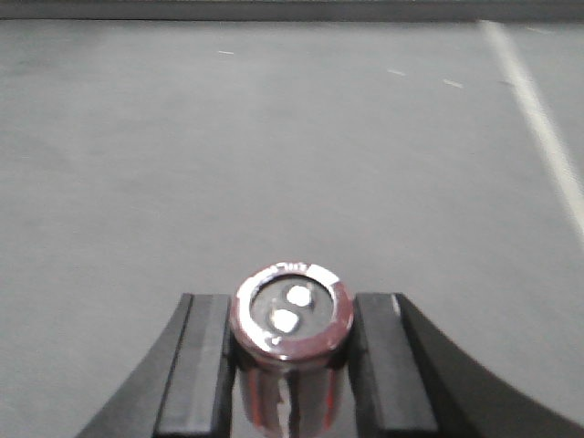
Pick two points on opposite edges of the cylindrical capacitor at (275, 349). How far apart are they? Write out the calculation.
Actual span ~ 2.1 cm
Endpoints: (240, 349), (340, 349)
Span in pixels = 340 - 240 = 100 px
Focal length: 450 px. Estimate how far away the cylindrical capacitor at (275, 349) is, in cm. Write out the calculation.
Distance = focal length * actual span / span in pixels = 450 * 2.1 / 100 = 9.4 cm
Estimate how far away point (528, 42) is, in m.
0.836
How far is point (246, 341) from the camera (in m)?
0.094
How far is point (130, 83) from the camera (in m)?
0.786
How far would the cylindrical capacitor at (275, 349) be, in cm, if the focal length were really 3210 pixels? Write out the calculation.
Distance = focal length * actual span / span in pixels = 3210 * 2.1 / 100 = 67.4 cm
